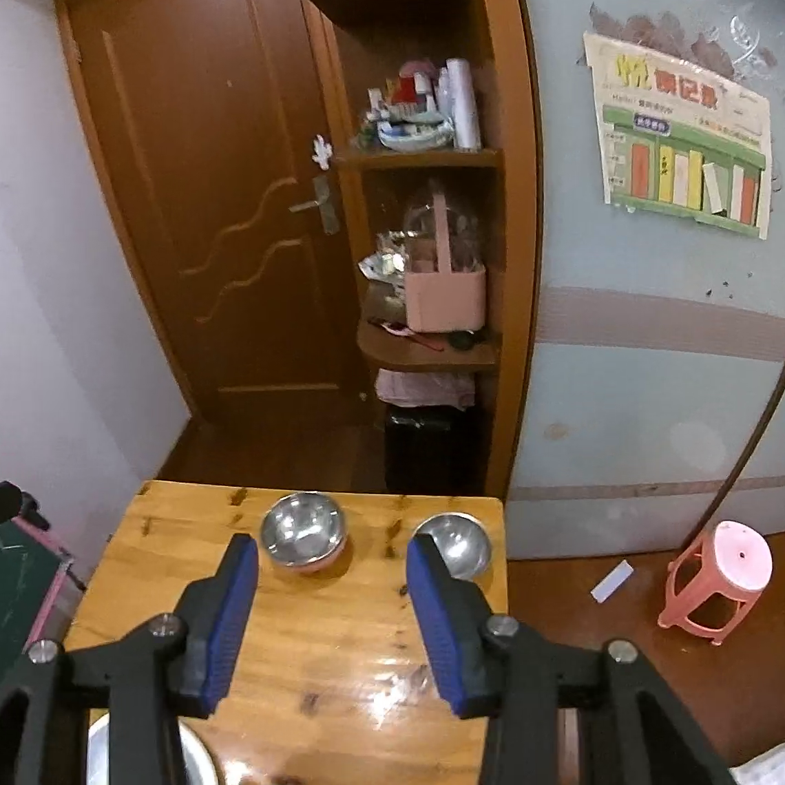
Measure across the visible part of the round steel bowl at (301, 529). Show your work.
Actual span ~ 12.7 cm
Edges: (259, 531), (348, 531)
Span in the image = 348 - 259 = 89 px
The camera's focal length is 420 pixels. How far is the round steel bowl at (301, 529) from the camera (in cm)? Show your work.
Distance = focal length * actual span / span in the image = 420 * 12.7 / 89 = 59.9 cm
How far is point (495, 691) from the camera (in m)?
0.063
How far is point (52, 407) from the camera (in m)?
1.110
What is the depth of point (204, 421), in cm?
195.0
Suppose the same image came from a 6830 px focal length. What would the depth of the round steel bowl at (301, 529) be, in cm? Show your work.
Distance = focal length * actual span / span in the image = 6830 * 12.7 / 89 = 974.6 cm
